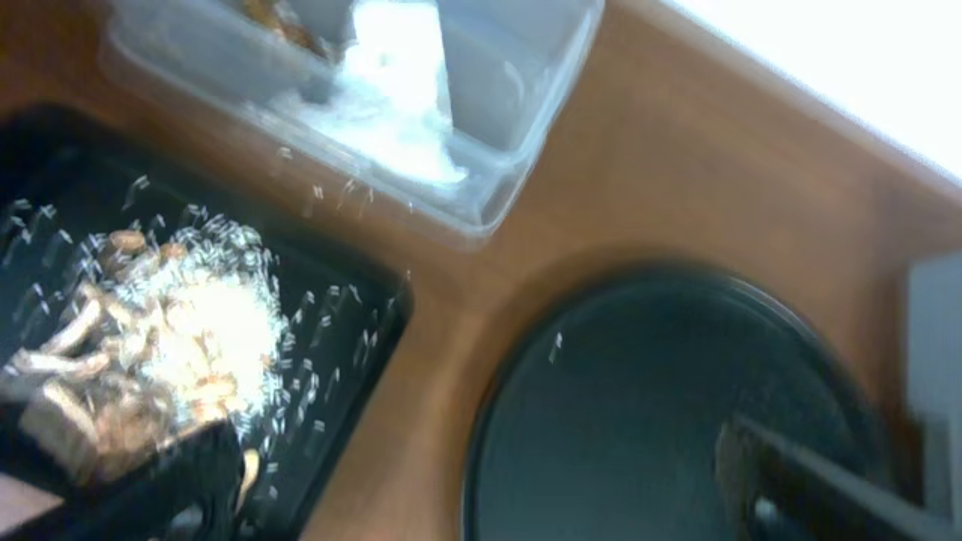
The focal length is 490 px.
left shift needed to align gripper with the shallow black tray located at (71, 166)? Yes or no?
Yes
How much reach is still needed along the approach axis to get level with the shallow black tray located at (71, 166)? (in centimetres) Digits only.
25.7
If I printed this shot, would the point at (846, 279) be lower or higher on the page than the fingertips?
Higher
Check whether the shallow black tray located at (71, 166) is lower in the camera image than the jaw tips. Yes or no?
No
